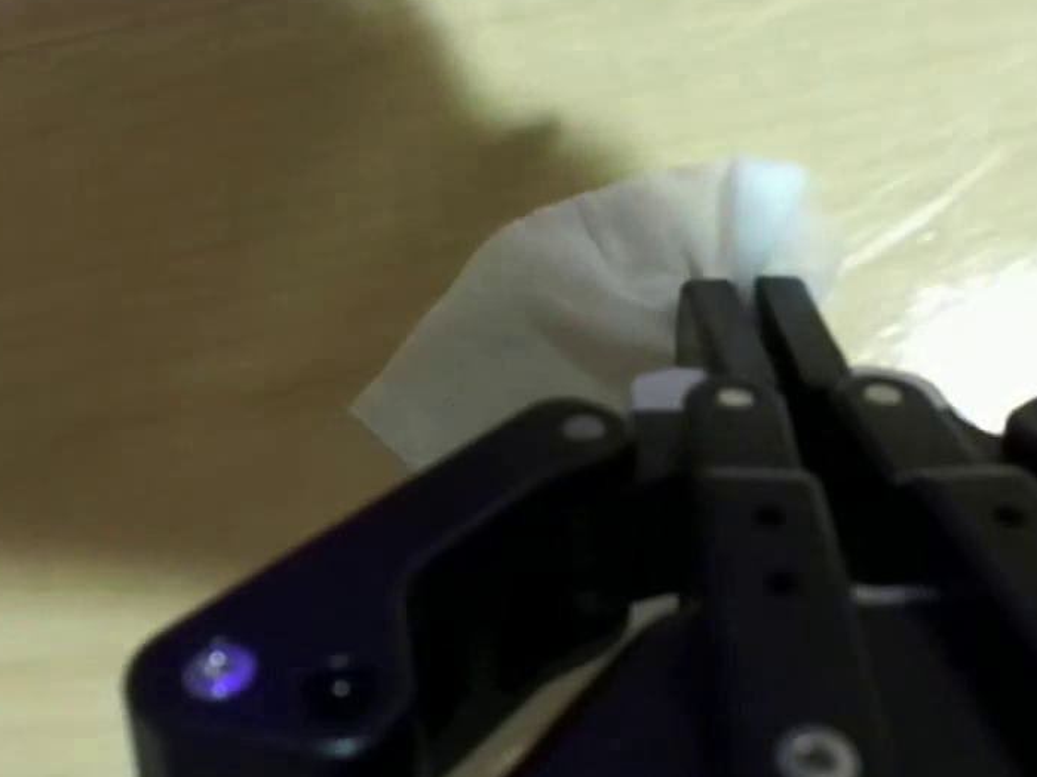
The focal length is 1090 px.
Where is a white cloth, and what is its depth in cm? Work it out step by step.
Location: (545, 328)
Edges: (363, 390), (817, 220)
Apparent size = sqrt((817 - 363)^2 + (390 - 220)^2) = 485 px
True size: about 8.1 cm
Depth = focal length * true size / apparent size = 1090 * 8.1 / 485 = 18.2 cm
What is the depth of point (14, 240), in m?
0.209
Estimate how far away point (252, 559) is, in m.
0.180
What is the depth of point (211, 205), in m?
0.204
